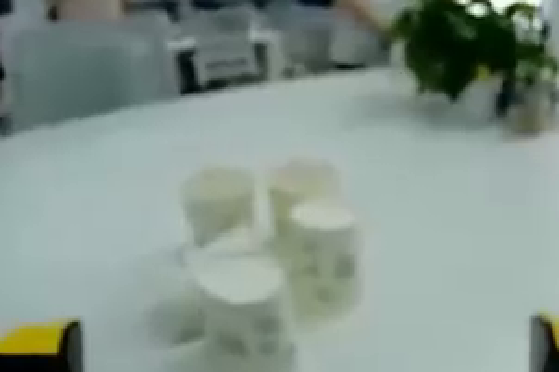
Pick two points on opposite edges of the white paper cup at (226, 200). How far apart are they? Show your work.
Actual span ≈ 6.1 cm
Edge pixels: (186, 212), (252, 193)
Span in pixels = √((252 - 186)² + (212 - 193)²) = 69 px
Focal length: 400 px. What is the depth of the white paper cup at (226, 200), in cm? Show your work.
Distance from the camera = focal length · actual span / span in pixels = 400 · 6.1 / 69 = 35.4 cm
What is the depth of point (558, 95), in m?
0.73
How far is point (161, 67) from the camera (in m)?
1.04
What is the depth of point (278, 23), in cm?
507.6
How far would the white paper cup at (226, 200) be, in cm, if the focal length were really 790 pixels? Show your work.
Distance from the camera = focal length · actual span / span in pixels = 790 · 6.1 / 69 = 69.8 cm
